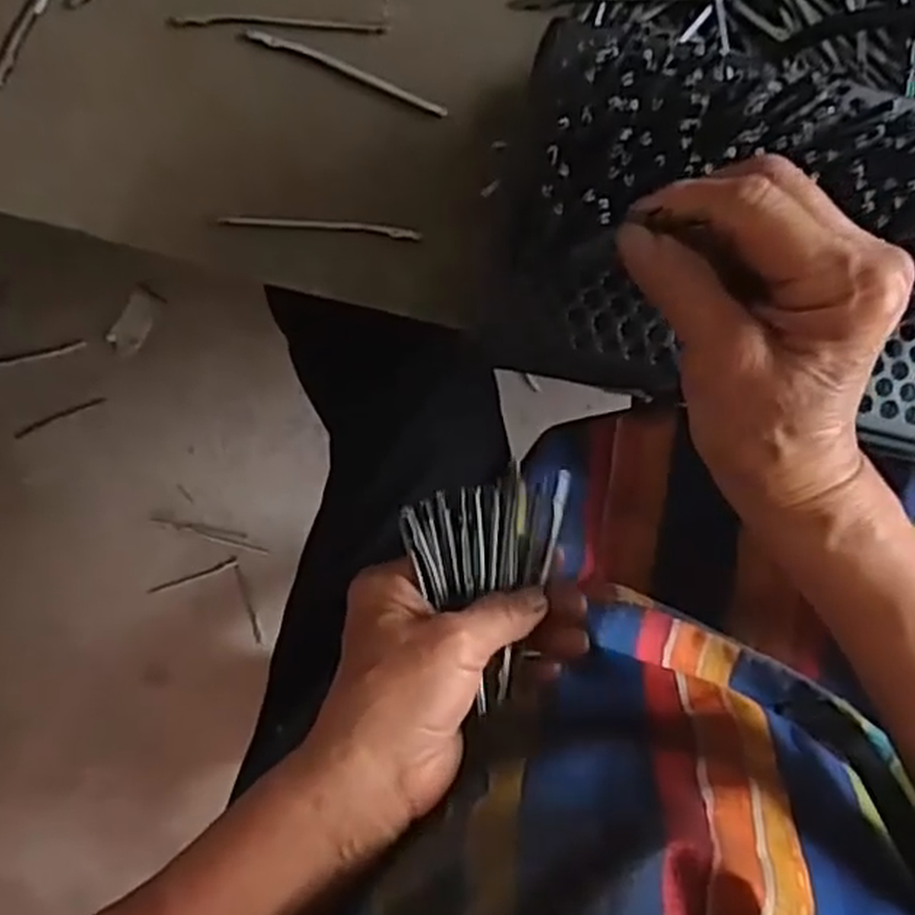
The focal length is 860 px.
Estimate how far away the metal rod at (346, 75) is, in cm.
43.9
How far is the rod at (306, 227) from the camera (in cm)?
45.0
